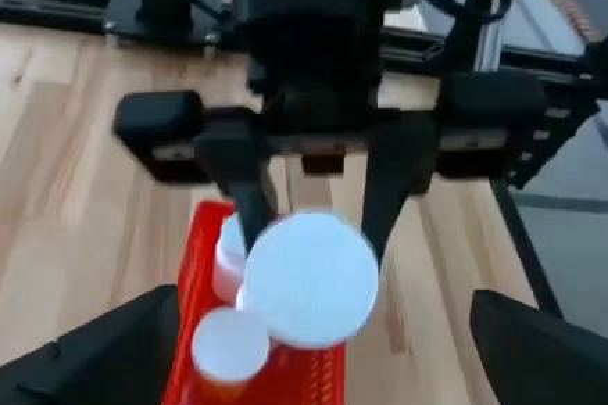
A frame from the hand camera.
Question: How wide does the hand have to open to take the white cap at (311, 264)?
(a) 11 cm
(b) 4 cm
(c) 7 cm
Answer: b

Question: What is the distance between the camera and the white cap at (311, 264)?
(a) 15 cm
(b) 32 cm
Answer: a

